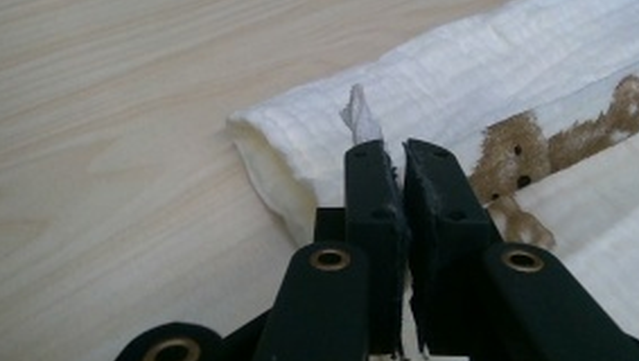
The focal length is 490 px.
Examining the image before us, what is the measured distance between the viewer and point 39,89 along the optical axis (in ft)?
0.671

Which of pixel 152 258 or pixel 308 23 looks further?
pixel 308 23

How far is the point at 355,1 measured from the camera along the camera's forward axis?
0.790 feet

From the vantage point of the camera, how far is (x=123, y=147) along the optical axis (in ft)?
0.624

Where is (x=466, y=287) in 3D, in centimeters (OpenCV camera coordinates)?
(2.4, 1.7, 7.8)

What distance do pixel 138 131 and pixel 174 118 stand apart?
0.014 metres

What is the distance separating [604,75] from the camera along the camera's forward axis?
215 mm

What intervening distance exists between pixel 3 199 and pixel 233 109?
8.6cm

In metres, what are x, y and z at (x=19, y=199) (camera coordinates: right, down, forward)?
(-0.104, 0.006, 0.177)

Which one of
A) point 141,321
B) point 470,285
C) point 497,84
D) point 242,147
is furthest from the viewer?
point 497,84

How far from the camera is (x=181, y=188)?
0.595 ft

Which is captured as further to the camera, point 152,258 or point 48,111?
point 48,111

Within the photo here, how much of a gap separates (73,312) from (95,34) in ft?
0.416

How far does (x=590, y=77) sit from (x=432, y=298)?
0.606 ft

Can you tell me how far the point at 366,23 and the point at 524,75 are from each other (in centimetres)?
7.8

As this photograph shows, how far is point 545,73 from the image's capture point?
0.709ft

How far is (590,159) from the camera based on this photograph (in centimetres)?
19.1

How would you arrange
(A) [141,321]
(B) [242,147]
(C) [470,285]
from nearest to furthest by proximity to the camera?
(C) [470,285], (A) [141,321], (B) [242,147]

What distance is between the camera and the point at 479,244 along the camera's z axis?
0.251 ft

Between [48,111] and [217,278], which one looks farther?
[48,111]

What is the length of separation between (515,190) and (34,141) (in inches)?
7.20

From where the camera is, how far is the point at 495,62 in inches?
8.65

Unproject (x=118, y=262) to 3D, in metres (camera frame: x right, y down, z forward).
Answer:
(-0.065, 0.027, 0.166)
